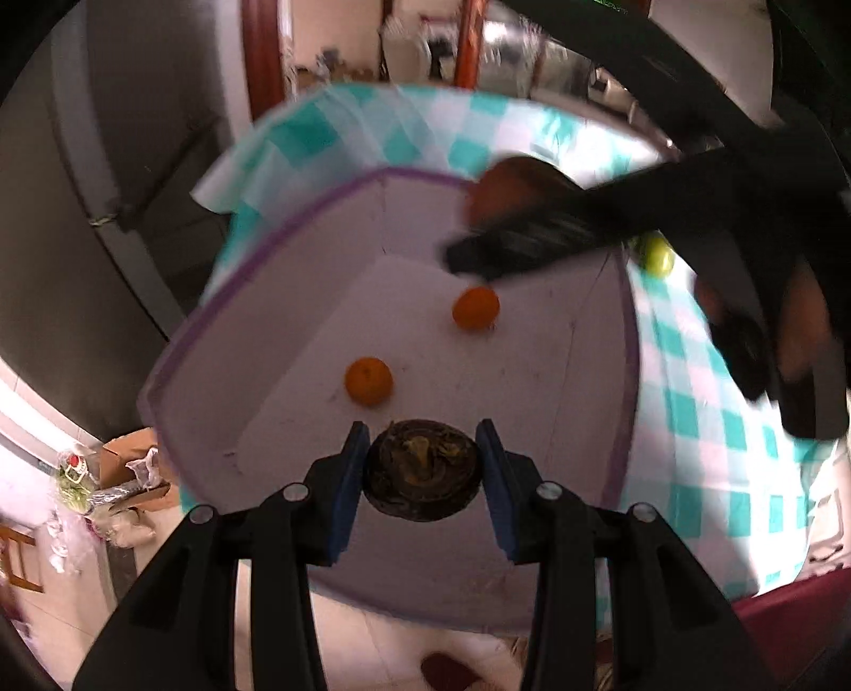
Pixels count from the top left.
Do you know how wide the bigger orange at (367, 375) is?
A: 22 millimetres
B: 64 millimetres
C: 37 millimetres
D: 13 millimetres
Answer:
C
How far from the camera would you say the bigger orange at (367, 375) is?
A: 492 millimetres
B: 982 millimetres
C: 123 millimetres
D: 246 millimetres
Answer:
D
